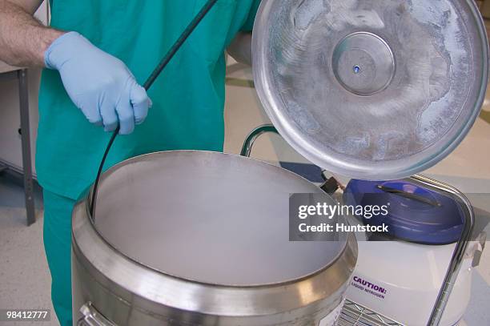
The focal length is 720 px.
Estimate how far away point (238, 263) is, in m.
1.024
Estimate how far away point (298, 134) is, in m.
0.986
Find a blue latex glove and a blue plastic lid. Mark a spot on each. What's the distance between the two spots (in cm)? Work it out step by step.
Blue latex glove: at (98, 83), depth ≈ 94.7 cm
Blue plastic lid: at (409, 210), depth ≈ 116.3 cm
Gap in the image plane ≈ 49.5 cm
Depth gap = 116.3 − 94.7 = 21.6 cm
Straight-line distance = √(gap in the image plane² + depth gap²) = √(49.5² + 21.6²) = 54.0 cm
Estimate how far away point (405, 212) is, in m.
1.160
